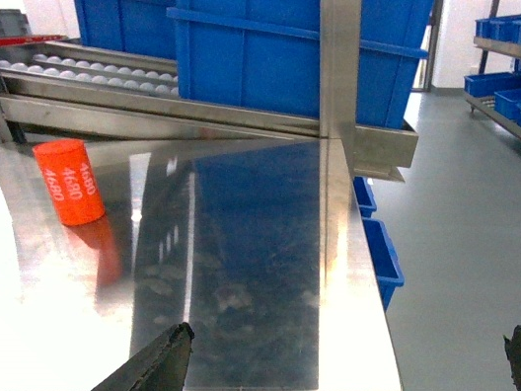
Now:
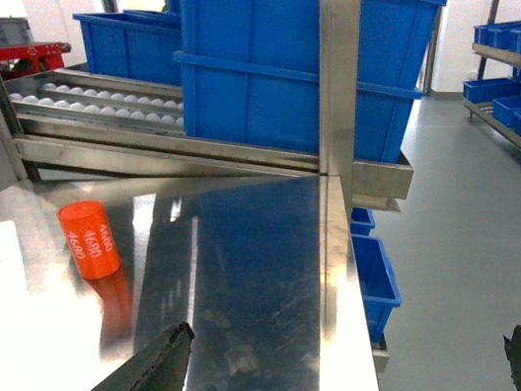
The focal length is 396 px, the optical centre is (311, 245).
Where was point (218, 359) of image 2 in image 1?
[207, 297]
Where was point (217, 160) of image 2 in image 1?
[213, 123]
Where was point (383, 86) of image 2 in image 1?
[387, 45]
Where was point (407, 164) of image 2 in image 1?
[411, 130]
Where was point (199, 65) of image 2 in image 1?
[194, 21]
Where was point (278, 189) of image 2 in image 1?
[276, 149]
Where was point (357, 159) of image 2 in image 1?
[359, 124]
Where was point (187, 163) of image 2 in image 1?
[182, 125]
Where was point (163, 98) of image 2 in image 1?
[158, 71]
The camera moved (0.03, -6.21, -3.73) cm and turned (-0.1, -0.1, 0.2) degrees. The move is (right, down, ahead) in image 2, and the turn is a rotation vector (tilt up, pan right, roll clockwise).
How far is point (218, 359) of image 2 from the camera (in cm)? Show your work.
Match in image 1: (207, 297)
Lens distortion: small
Corrected for the turn = (207, 297) rotated by (0.1, 0.1, -0.2) degrees = (208, 297)
Disparity in y = 297 − 359 = -62 px
Pixels from centre = 297 − 245 = 52 px
Depth = (focal length × move down − pixels from centre × move ahead) ÷ disparity = (396 × (-6.21) − 52 × (-3.73)) ÷ (-62) = (-2459.16 − (-193.96)) ÷ (-62) = -2265.2 ÷ (-62) = 36.5 cm
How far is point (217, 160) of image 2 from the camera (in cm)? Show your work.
Match in image 1: (213, 123)
Lens distortion: small
Corrected for the turn = (213, 123) rotated by (0.1, 0.1, -0.2) degrees = (213, 123)
Disparity in y = 123 − 160 = -37 px
Pixels from centre = 123 − 245 = -122 px
Depth = (focal length × move down − pixels from centre × move ahead) ÷ disparity = (396 × (-6.21) − (-122) × (-3.73)) ÷ (-37) = (-2459.16 − 455.06) ÷ (-37) = -2914.22 ÷ (-37) = 78.8 cm
